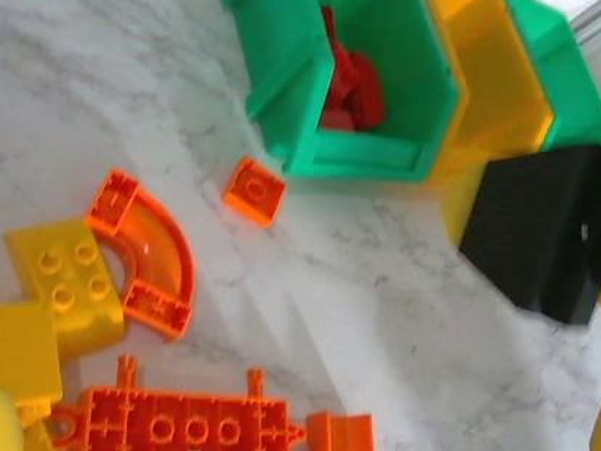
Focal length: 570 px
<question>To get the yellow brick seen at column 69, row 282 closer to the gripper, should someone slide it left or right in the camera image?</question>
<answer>right</answer>
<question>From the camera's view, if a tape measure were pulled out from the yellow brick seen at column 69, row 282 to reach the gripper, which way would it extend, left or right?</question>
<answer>right</answer>
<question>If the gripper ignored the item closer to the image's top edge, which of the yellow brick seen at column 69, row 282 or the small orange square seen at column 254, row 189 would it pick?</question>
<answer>the yellow brick</answer>
